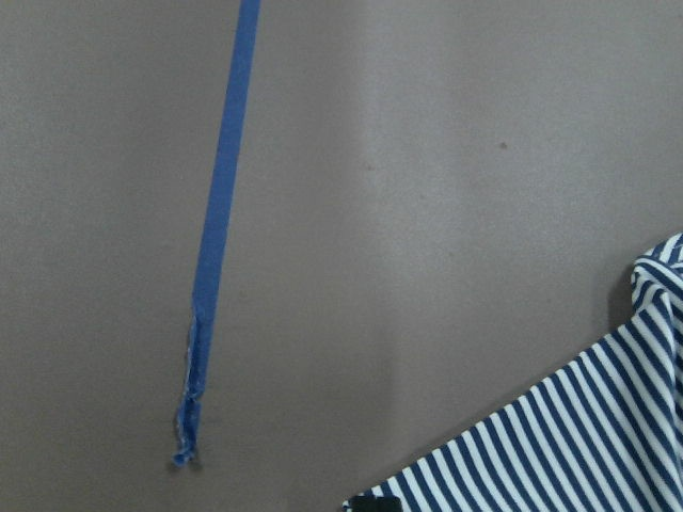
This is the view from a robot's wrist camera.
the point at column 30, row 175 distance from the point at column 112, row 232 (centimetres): 4.6
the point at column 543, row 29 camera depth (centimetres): 24.5
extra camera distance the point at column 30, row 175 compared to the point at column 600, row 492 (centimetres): 3.3
